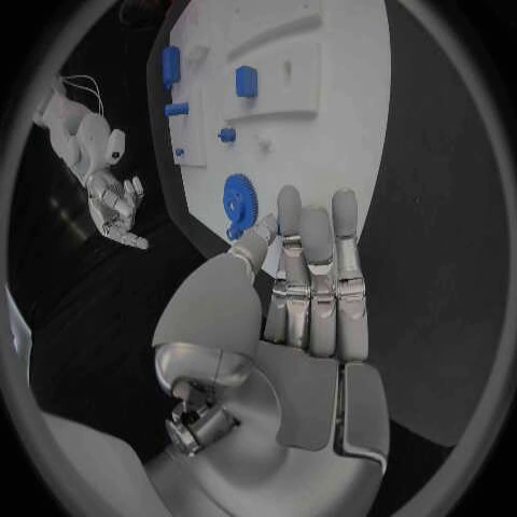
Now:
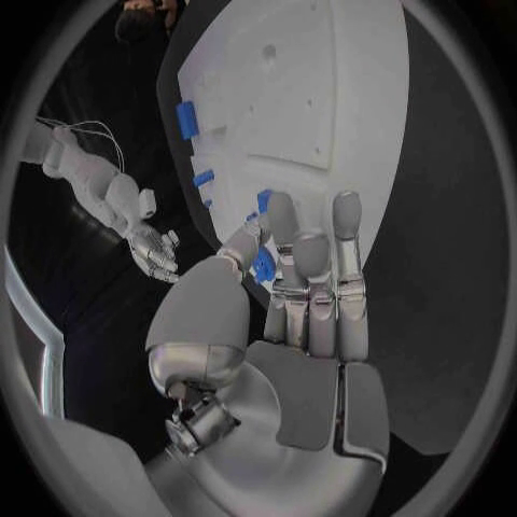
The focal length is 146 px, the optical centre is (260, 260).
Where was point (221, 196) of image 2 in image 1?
[194, 133]
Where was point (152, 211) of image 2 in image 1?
[118, 153]
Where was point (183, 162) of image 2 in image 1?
[162, 131]
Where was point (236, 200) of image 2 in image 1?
[211, 130]
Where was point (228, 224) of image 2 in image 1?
[200, 174]
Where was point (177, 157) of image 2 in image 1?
[156, 132]
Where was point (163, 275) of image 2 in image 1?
[118, 234]
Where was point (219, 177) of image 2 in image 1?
[195, 108]
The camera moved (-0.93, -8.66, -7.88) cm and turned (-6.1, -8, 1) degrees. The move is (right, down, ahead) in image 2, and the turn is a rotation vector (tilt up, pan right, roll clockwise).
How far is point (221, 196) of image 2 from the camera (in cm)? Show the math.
Match in image 1: (194, 133)
Lens distortion: too large to triangulate
Depth ≈ 26.3 cm
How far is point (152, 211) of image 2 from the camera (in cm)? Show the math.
Match in image 1: (118, 153)
Lens distortion: too large to triangulate
Depth ≈ 26.7 cm
